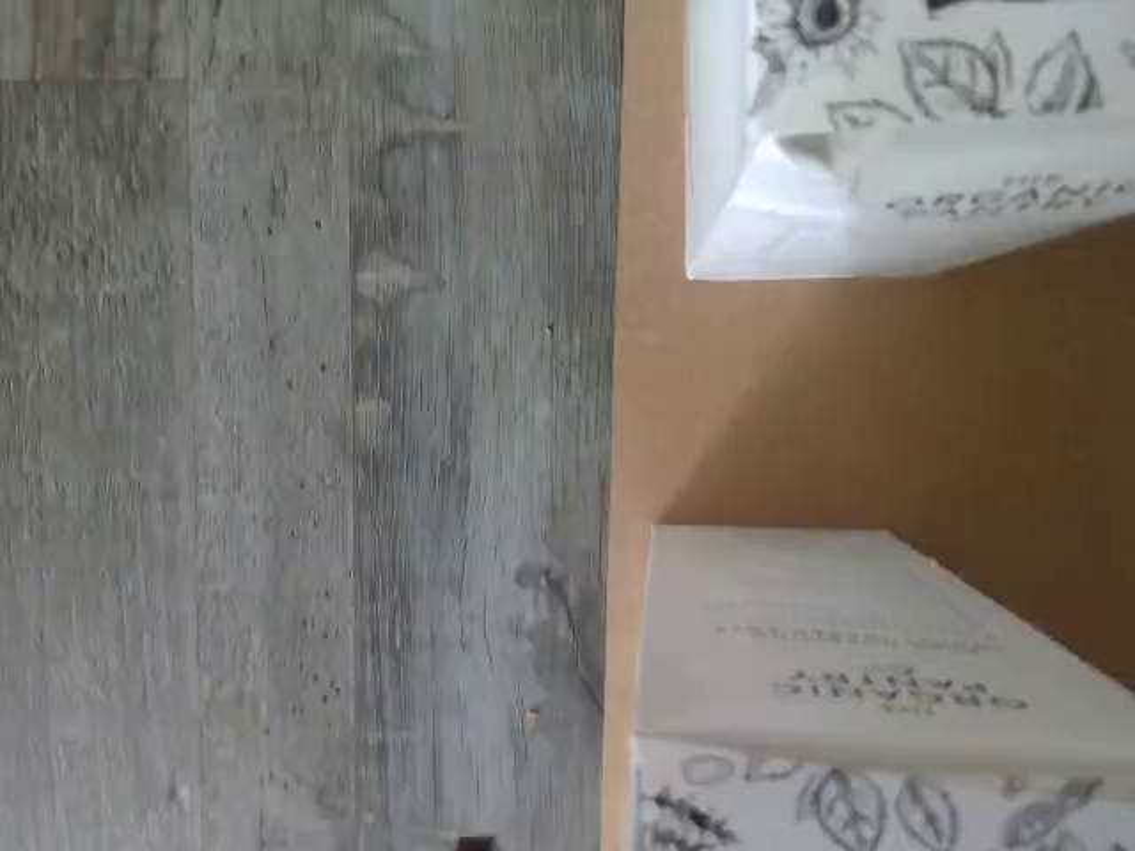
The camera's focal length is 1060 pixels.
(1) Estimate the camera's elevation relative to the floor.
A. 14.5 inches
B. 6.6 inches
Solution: A
